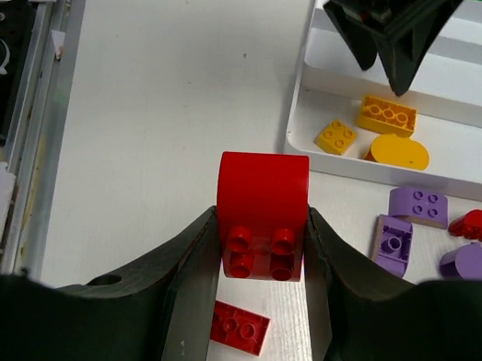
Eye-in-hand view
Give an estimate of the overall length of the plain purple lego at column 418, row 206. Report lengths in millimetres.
60 millimetres

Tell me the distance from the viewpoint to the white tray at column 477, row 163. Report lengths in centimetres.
42.0 centimetres

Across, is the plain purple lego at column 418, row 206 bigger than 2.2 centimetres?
yep

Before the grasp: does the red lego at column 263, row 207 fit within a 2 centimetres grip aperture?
nope

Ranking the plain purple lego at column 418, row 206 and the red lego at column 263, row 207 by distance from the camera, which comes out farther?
the plain purple lego

